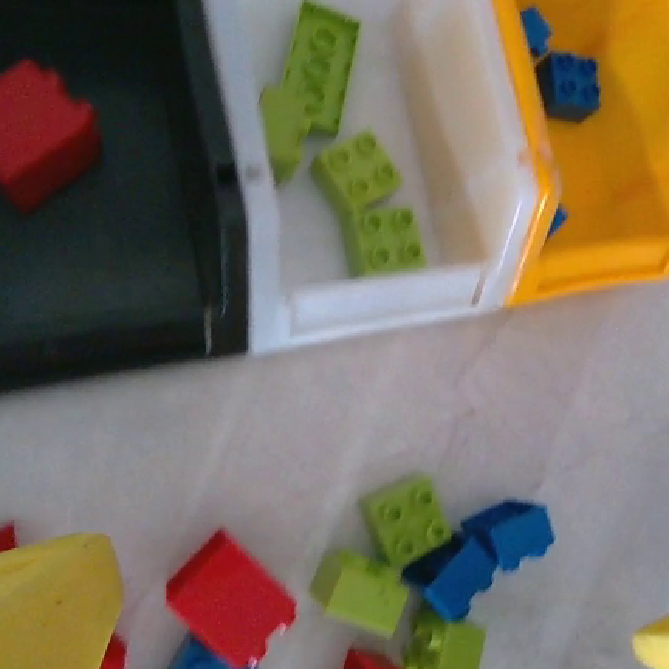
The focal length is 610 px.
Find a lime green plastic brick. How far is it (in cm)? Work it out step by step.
Pixel: (324, 42)
Edges: (289, 61), (349, 73)
Span in the image = √((349 - 289)² + (73 - 61)²) = 61 px
Real span ≈ 3.0 cm
Depth = focal length × real span / span in the image = 610 × 3.0 / 61 = 30.0 cm
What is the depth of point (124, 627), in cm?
24.1
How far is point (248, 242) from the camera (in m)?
0.212
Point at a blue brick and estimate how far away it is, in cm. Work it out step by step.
Pixel: (513, 530)
Edges: (485, 546), (548, 516)
Span in the image = √((548 - 485)² + (546 - 516)²) = 70 px
Real span ≈ 3.4 cm
Depth = focal length × real span / span in the image = 610 × 3.4 / 70 = 29.6 cm
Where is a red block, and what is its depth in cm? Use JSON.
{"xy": [17, 124], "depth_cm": 22.1}
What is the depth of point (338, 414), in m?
0.288
